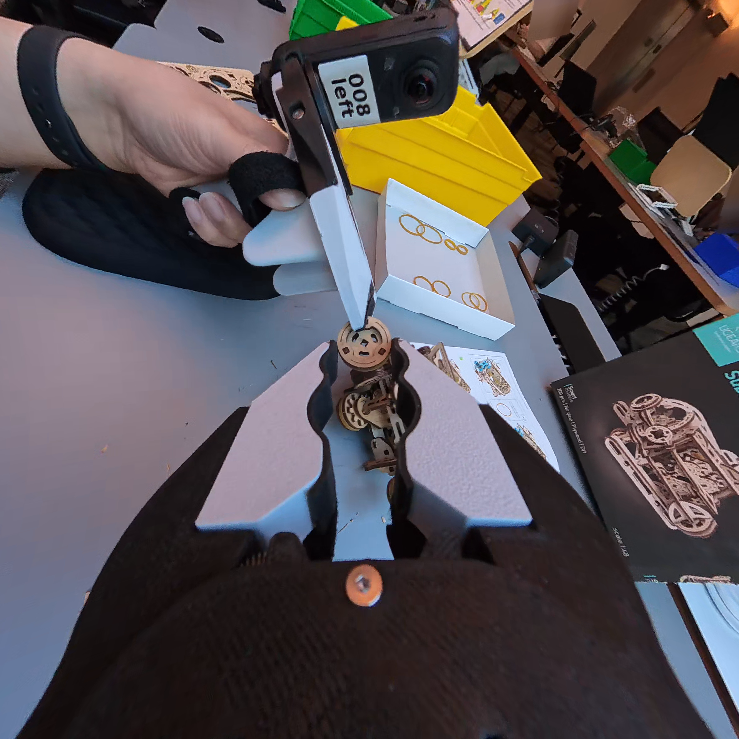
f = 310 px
[request] Along the viewing direction, how far away is the point at [729, 122]?
A: 83.0cm
B: 52.5cm
C: 207.2cm
D: 131.1cm
[reply] D
[request] Along the viewing direction, how far away is the point at [468, 519]?
A: 6.4cm
B: 9.7cm
[reply] A
[request] Along the viewing direction, how far away is the point at [63, 0]?
A: 30.3cm
B: 21.2cm
C: 61.4cm
D: 43.1cm
[reply] D
[request] Along the viewing direction, how far away is the point at [575, 346]?
A: 202.6cm
B: 124.6cm
C: 76.7cm
D: 47.2cm
[reply] D
[request] Along the viewing direction, how far away is the point at [716, 408]?
A: 26.5cm
B: 52.6cm
C: 37.3cm
D: 74.1cm
[reply] A
[request] Along the viewing direction, how far away is the point at [588, 308]?
A: 56.1cm
B: 13.1cm
C: 27.2cm
D: 115.9cm
[reply] A
